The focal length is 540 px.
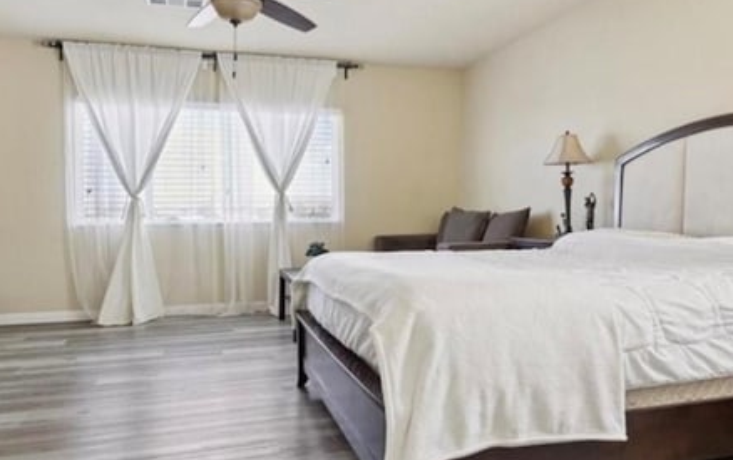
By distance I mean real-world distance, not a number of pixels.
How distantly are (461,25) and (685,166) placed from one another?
2.10m

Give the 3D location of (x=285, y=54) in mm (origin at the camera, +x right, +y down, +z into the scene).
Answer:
(-796, -1722, 5224)

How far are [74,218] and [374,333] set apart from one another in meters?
4.16

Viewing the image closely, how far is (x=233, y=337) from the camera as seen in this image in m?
4.35

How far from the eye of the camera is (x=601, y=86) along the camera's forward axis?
12.6ft

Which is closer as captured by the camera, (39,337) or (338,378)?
(338,378)

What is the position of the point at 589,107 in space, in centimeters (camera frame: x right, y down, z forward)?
(164, -90, 398)

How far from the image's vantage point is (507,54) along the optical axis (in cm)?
499

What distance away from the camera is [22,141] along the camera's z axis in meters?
4.74

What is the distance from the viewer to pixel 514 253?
3.26m

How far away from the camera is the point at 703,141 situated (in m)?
3.03

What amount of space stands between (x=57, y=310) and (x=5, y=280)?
0.50 m

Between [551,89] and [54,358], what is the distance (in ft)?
13.9

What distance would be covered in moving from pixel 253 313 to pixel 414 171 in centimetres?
225

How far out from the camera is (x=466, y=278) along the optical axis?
1986mm

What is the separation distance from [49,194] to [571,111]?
452cm

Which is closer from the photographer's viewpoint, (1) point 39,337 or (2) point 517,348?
(2) point 517,348

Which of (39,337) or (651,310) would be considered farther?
(39,337)

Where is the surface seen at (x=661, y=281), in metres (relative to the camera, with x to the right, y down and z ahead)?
(1.09, 0.19, 2.04)

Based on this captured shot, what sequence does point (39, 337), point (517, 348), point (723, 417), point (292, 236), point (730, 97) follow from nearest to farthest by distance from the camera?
point (517, 348), point (723, 417), point (730, 97), point (39, 337), point (292, 236)

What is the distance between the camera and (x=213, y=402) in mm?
2933

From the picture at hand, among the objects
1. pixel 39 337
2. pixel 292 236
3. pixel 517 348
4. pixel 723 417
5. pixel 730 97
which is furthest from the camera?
pixel 292 236

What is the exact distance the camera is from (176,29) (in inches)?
175
